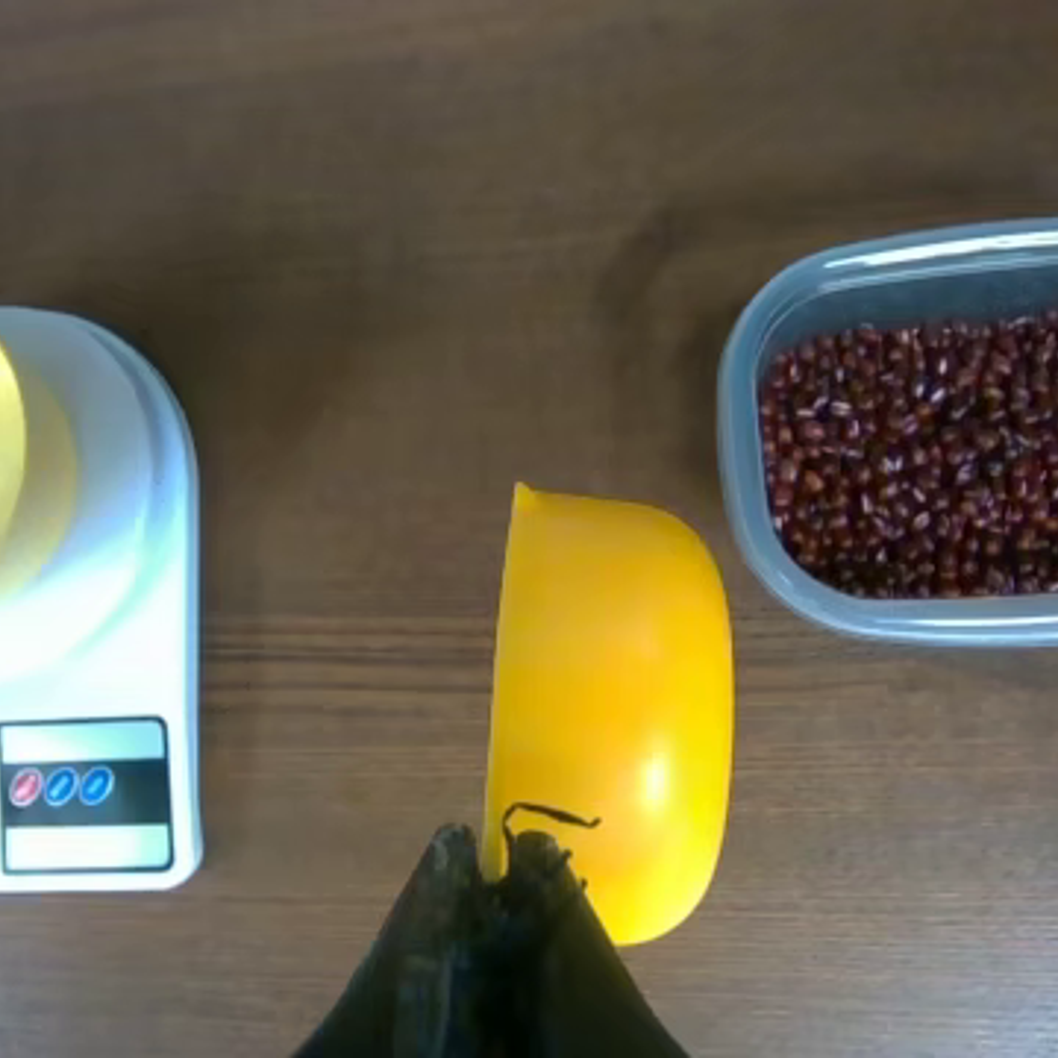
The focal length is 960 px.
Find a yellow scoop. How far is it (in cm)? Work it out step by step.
Location: (612, 680)
Endpoints: (495, 709), (729, 725)
Apparent size = √((729 - 495)² + (725 - 709)²) = 235 px
Actual size ≈ 2.9 cm
Distance = focal length × actual size / apparent size = 960 × 2.9 / 235 = 11.8 cm
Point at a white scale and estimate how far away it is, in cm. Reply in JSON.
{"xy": [4, 721], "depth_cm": 35.2}
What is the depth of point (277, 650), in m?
0.365
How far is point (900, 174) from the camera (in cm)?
36.3
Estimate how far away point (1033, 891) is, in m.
0.313
